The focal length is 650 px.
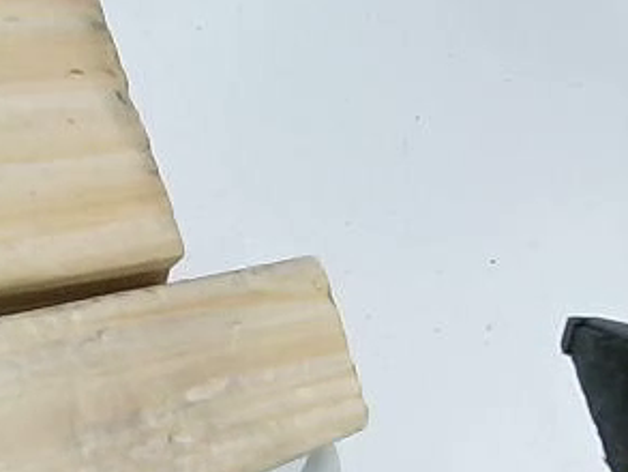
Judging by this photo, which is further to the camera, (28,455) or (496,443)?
(496,443)

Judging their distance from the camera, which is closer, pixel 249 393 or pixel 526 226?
pixel 249 393

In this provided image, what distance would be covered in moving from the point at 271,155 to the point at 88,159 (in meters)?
0.062

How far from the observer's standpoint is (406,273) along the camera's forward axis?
170mm

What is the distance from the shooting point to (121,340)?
0.101 meters

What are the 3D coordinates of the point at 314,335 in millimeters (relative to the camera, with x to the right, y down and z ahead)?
(0, 19, 120)

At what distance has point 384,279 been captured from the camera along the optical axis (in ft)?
0.544

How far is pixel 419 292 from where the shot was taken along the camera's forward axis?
0.559ft

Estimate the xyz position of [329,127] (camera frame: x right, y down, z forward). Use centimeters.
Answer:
(0.4, -2.9, 17.7)

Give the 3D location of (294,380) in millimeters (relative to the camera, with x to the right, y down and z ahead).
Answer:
(-3, 26, 114)

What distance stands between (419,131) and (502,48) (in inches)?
2.43

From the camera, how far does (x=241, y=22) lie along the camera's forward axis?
0.175 metres

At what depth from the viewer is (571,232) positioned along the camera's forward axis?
0.707 ft

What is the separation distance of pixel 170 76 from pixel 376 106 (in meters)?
0.062

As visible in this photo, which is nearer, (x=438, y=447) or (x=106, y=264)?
(x=106, y=264)

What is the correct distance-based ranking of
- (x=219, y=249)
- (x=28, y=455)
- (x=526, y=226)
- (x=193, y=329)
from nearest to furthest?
(x=28, y=455), (x=193, y=329), (x=219, y=249), (x=526, y=226)

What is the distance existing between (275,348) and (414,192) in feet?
0.278

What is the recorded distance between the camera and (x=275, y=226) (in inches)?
6.07

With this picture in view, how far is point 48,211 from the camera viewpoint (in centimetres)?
10.0

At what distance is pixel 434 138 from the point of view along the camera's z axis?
19.9 cm

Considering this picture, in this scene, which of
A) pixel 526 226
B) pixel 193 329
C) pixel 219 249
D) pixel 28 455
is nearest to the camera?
pixel 28 455

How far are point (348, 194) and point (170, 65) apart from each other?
0.179 feet

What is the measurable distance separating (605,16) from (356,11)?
13.1 centimetres
